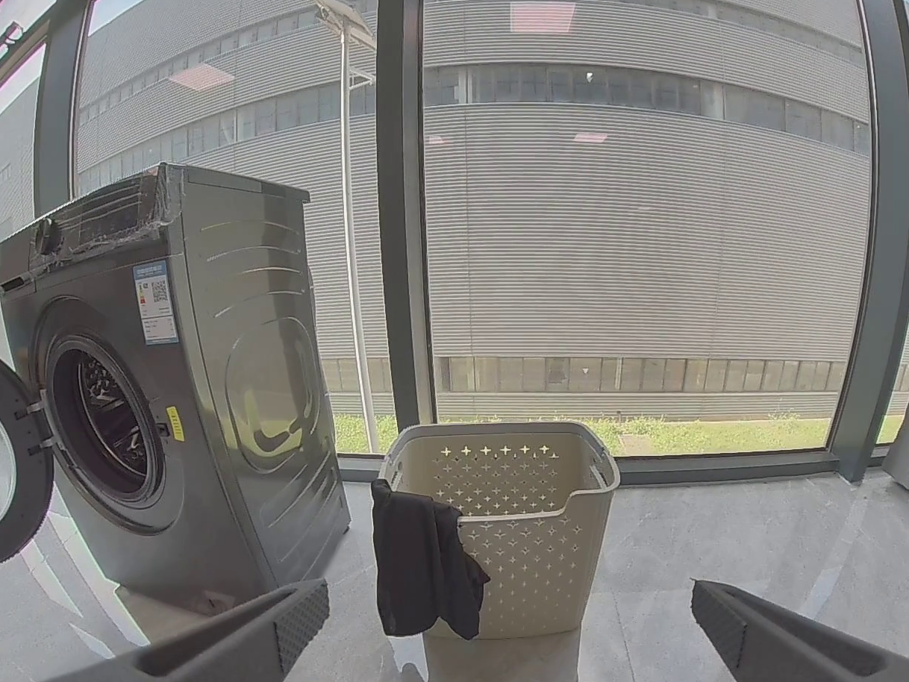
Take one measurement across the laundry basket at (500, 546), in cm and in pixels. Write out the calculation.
True size ≈ 41.4 cm
Opposite edges: (498, 423), (502, 637)
Size in pixels = √((502 - 498)² + (637 - 423)²) = 214 px
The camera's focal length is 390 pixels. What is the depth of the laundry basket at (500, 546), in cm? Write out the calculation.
Depth = focal length · true size / size in pixels = 390 · 41.4 / 214 = 75.4 cm
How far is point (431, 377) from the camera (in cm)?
107.2
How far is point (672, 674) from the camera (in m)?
0.566
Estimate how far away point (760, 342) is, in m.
1.060
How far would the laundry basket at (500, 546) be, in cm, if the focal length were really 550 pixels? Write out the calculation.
Depth = focal length · true size / size in pixels = 550 · 41.4 / 214 = 106.4 cm
